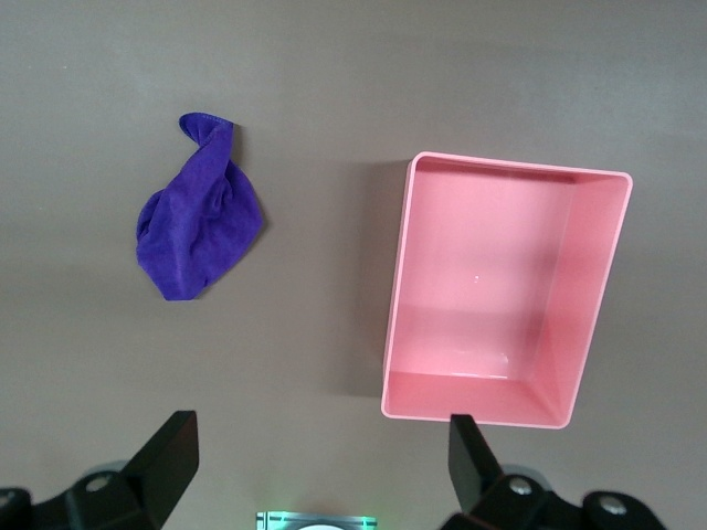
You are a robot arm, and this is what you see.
point (561, 176) depth	55.1 cm.
point (455, 99) observed depth	52.5 cm.
lens-to-point (272, 485) distance	67.7 cm.
lens-to-point (660, 191) distance	55.9 cm.
real distance point (382, 246) to point (343, 18)	28.1 cm.
point (382, 246) observed depth	57.4 cm.
point (682, 71) observed depth	52.0 cm.
